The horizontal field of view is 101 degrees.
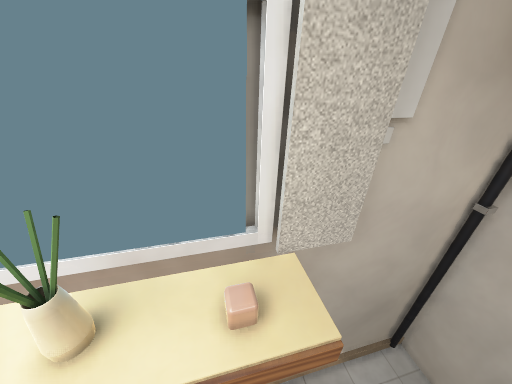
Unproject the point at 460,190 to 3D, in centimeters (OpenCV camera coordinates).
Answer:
(85.5, -0.6, 88.4)

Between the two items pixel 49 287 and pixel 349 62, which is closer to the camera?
pixel 49 287

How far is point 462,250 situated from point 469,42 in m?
1.02

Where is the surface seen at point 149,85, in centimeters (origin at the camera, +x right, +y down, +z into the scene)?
(-20.3, -20.3, 40.3)

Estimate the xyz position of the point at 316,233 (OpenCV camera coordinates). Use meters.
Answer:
(0.185, 0.127, 0.647)

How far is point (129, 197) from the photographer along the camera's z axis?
498 millimetres

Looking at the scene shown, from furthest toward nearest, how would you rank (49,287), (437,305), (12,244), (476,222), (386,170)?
(437,305) → (476,222) → (386,170) → (12,244) → (49,287)

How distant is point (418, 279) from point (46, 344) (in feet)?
4.98

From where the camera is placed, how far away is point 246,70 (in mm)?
432

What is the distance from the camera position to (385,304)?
122.8 centimetres

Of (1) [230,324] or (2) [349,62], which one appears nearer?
(1) [230,324]

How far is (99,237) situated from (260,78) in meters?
0.54

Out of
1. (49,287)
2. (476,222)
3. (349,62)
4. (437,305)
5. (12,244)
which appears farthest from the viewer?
(437,305)

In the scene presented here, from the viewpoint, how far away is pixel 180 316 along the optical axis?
0.42 m

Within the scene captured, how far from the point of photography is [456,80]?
0.62 metres

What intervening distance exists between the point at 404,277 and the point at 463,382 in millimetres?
695

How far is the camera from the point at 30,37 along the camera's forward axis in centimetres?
33.4

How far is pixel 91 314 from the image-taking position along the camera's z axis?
1.371ft

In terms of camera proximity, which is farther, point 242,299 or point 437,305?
point 437,305

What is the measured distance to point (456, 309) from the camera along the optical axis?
3.826ft

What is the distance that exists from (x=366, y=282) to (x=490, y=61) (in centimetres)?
94.8

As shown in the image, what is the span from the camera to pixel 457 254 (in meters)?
1.04

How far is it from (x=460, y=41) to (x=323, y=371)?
1791 mm
